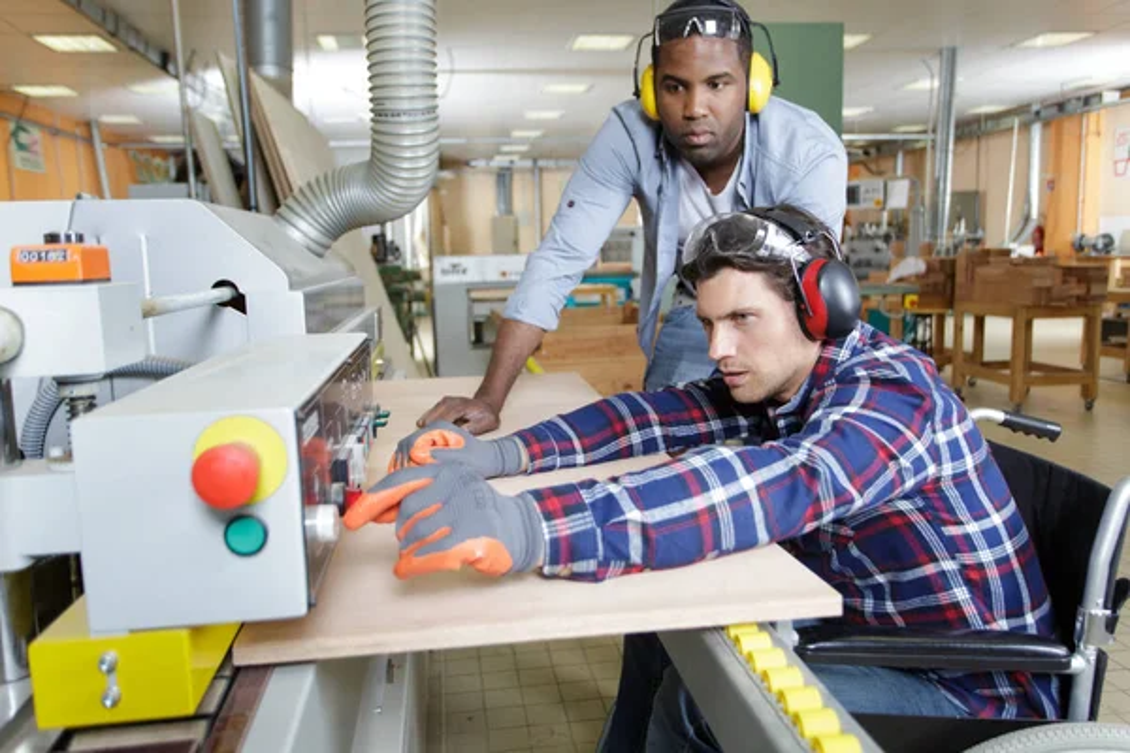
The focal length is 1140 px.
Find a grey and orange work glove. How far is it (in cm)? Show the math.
Position in the image: (458, 524)
Opposite edges: (355, 505), (545, 544)
Apparent span = √((545 − 355)² + (544 − 505)²) = 194 px
Actual span ≈ 19.0 cm
Depth = focal length × actual span / apparent span = 1140 × 19.0 / 194 = 111.6 cm
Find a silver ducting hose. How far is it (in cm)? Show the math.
Position in the image: (53, 401)
Opposite edges: (19, 433), (187, 362)
Apparent span = √((187 − 19)² + (433 − 362)²) = 182 px
Actual span ≈ 18.7 cm
Depth = focal length × actual span / apparent span = 1140 × 18.7 / 182 = 117.1 cm
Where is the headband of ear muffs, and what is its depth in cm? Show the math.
Position in the image: (820, 285)
Opposite edges: (782, 211), (844, 336)
Apparent span = √((844 − 782)² + (336 − 211)²) = 140 px
Actual span ≈ 16.6 cm
Depth = focal length × actual span / apparent span = 1140 × 16.6 / 140 = 135.2 cm
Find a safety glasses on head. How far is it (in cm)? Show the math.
Position in the image: (791, 249)
Opposite edges: (703, 221), (859, 304)
Apparent span = √((859 − 703)² + (304 − 221)²) = 177 px
Actual span ≈ 22.0 cm
Depth = focal length × actual span / apparent span = 1140 × 22.0 / 177 = 141.7 cm
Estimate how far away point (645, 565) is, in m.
1.183
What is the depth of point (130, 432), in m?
0.928
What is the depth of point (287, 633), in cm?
106.1
